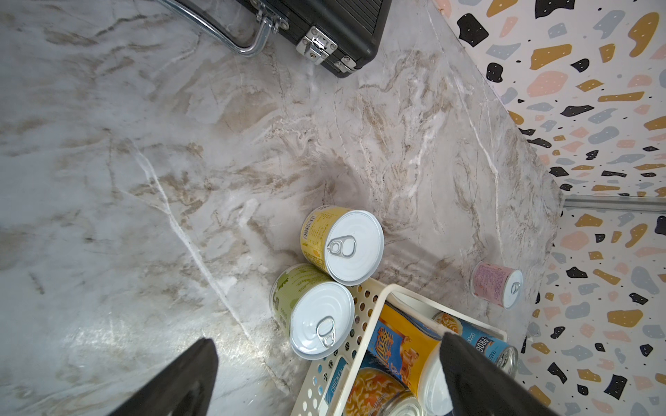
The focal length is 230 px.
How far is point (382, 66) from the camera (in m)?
0.304
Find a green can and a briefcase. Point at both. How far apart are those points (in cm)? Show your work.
Green can: at (310, 301), depth ~ 22.3 cm
Briefcase: at (334, 31), depth ~ 20.5 cm
Difference in the image plane ~ 22.9 cm
Depth difference = 22.3 - 20.5 = 1.8 cm
Distance = sqrt(difference in the image plane**2 + depth difference**2) = sqrt(22.9**2 + 1.8**2) = 23.0 cm
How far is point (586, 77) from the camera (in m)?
0.385
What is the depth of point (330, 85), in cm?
27.1
